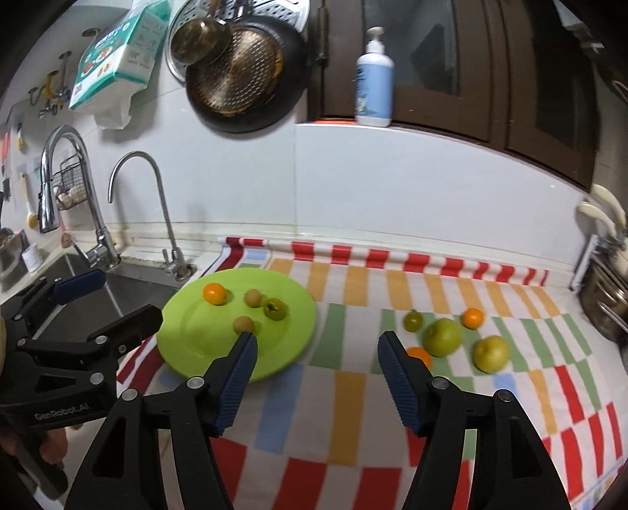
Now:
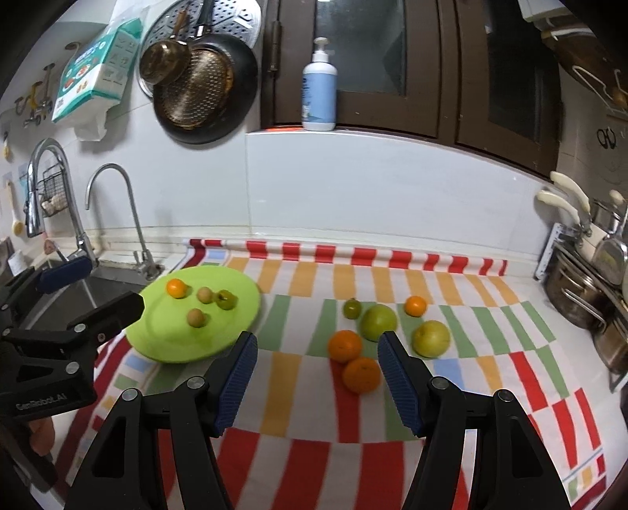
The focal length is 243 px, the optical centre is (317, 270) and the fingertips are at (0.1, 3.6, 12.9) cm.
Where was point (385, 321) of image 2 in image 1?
[453, 336]
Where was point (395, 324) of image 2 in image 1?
[459, 339]
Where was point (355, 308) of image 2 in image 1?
[417, 320]
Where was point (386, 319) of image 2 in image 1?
[454, 334]
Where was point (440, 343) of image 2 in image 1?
[502, 360]
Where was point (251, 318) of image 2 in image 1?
[309, 331]
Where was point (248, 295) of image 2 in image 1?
[300, 304]
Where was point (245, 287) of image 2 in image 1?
[295, 294]
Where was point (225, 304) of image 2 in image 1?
[275, 314]
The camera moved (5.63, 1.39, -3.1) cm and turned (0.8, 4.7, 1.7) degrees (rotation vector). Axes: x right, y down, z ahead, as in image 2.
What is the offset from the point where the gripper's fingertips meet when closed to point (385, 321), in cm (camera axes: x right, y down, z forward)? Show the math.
Match in image 1: (453, 336)
Lens distortion: too large to triangulate
Depth by eye ≈ 28.8 cm
Right of the camera ≈ 8.4 cm
Down from the camera ≈ 6.3 cm
Offset = (right, down, depth) - fingertips = (8.4, 6.3, 28.8) - (0.1, 3.6, 12.9) = (8.3, 2.7, 15.9) cm
Between the fingers? no
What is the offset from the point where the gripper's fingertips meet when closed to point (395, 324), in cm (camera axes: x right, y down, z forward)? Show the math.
Match in image 1: (459, 339)
Lens distortion: too large to triangulate
Depth by eye ≈ 29.3 cm
Right of the camera ≈ 9.9 cm
Down from the camera ≈ 6.9 cm
Offset = (right, down, depth) - fingertips = (9.9, 6.9, 29.3) - (0.1, 3.6, 12.9) = (9.8, 3.3, 16.4) cm
Between the fingers? no
